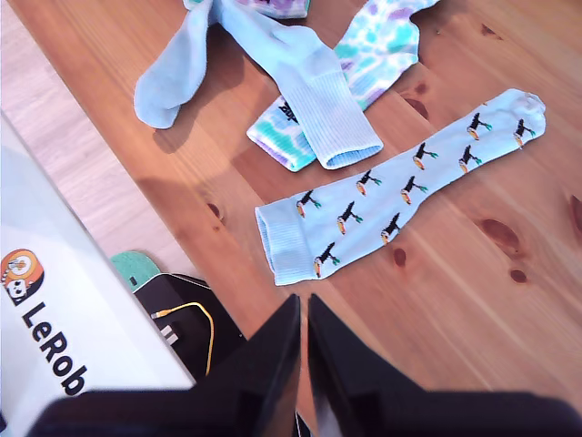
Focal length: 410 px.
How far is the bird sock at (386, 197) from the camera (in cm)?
39.5
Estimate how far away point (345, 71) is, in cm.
44.1
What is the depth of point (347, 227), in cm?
37.5
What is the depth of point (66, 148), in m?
1.286
